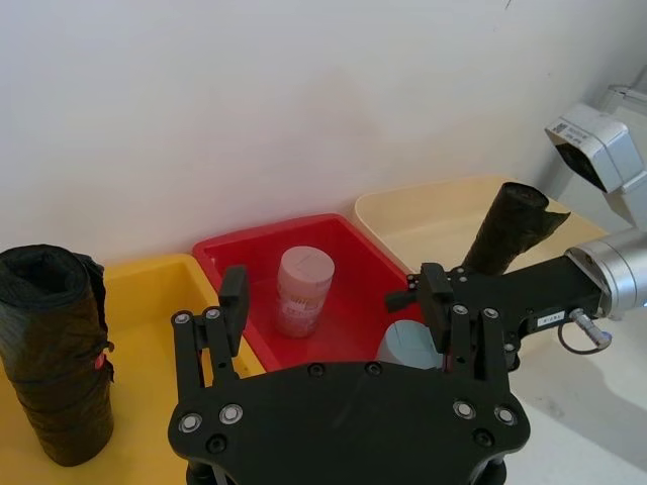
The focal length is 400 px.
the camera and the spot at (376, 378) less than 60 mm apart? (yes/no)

No

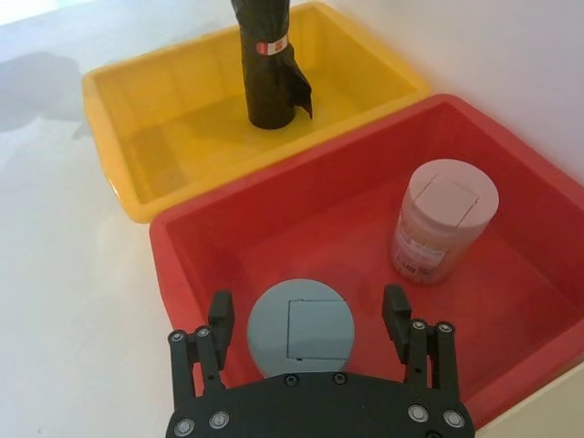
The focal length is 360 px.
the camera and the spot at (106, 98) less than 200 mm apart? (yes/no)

No

